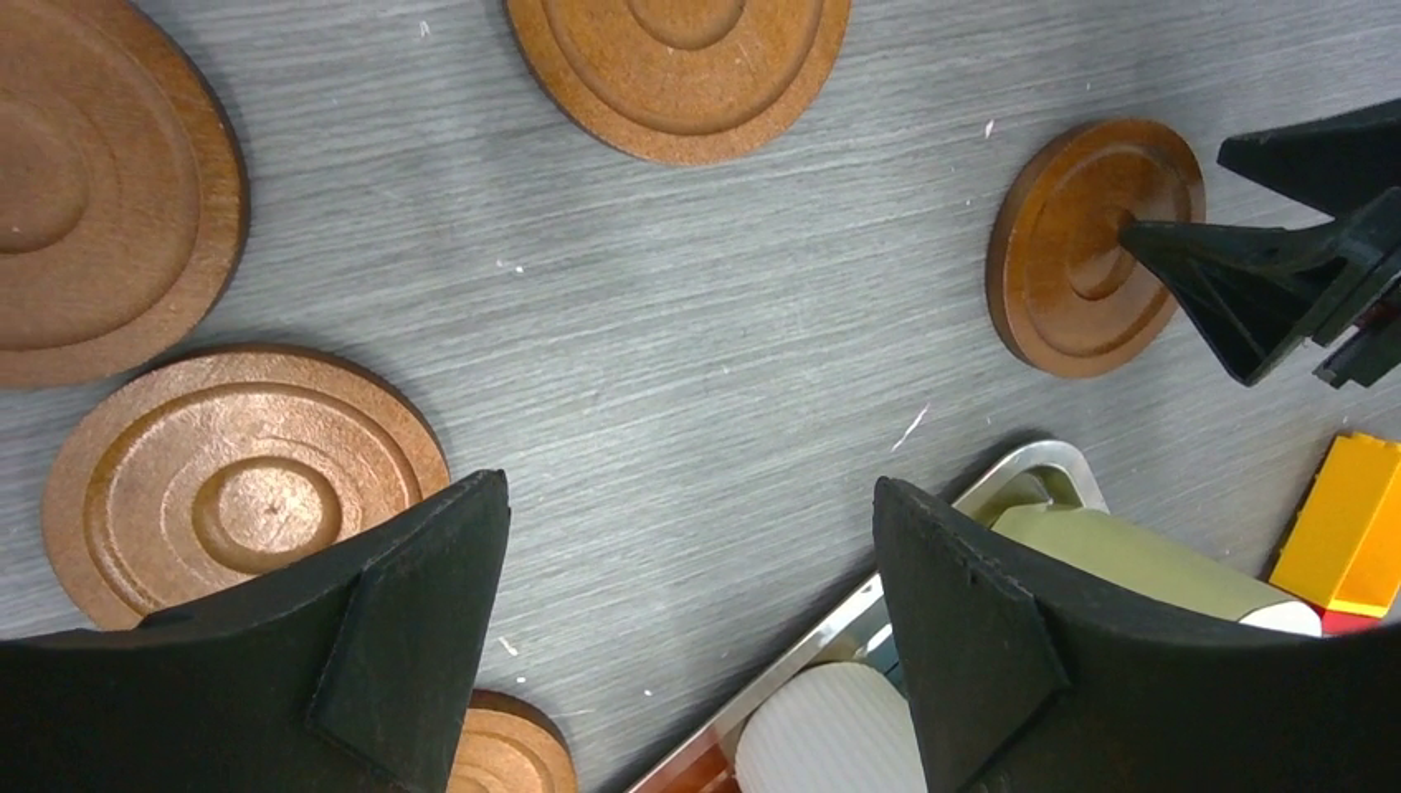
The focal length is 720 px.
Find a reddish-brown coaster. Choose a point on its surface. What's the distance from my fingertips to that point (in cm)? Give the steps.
Where the fingertips would meet: at (688, 486), depth ≈ 14.9 cm
Reddish-brown coaster: at (683, 78), depth ≈ 22.1 cm
Forward = object depth − fingertip depth = 22.1 − 14.9 = 7.2 cm
Right of the fingertips ≈ -0.3 cm
Down from the fingertips ≈ -11.8 cm
Total distance = √(forward² + right² + down²) = √(7.2² + (-0.3)² + (-11.8)²) = 13.8 cm
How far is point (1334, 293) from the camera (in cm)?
20.9
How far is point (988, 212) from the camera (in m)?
0.285
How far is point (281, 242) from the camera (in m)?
0.206
